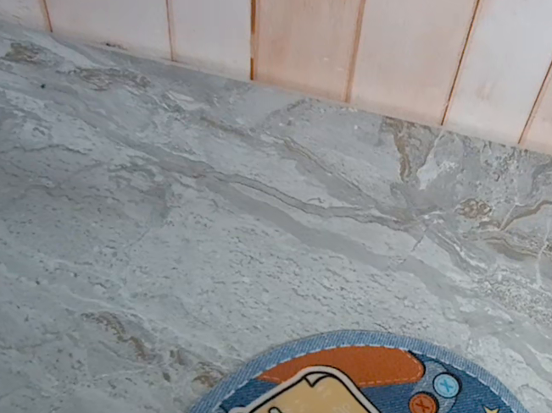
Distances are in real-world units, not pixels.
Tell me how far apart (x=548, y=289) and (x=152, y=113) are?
243 millimetres

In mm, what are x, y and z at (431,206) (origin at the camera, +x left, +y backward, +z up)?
(-92, -345, 2)

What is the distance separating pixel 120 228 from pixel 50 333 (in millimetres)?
60

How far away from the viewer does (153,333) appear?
0.903ft

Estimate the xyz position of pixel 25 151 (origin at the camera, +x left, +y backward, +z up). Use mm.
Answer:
(113, -348, 20)

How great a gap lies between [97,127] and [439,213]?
0.187 m

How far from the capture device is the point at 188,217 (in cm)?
32.5

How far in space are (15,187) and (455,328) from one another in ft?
0.712

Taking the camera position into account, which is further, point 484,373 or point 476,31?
point 476,31

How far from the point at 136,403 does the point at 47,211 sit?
0.355 feet

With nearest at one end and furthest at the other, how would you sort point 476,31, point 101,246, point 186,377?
1. point 186,377
2. point 101,246
3. point 476,31

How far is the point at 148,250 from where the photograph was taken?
1.009ft

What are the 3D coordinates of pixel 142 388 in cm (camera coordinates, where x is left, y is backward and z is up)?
(5.2, -25.7, -7.1)

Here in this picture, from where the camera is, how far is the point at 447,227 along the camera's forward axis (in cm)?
33.3

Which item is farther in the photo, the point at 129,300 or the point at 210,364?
the point at 129,300

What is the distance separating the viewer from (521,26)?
14.92 inches

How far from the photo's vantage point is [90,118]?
37.0 cm

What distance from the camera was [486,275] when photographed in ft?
1.013

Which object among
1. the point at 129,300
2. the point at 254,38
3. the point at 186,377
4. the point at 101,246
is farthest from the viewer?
the point at 254,38

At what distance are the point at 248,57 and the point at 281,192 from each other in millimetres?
125

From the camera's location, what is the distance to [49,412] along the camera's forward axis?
0.249 m

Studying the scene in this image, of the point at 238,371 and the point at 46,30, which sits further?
the point at 46,30

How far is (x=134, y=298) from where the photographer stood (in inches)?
11.36
